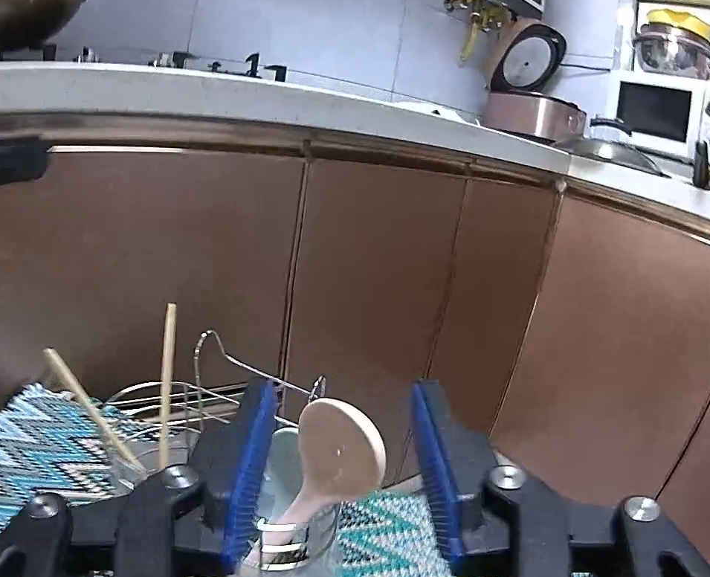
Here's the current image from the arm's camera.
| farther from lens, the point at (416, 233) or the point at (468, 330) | the point at (468, 330) |
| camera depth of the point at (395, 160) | 59.1 cm |
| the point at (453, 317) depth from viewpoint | 79.6 cm |
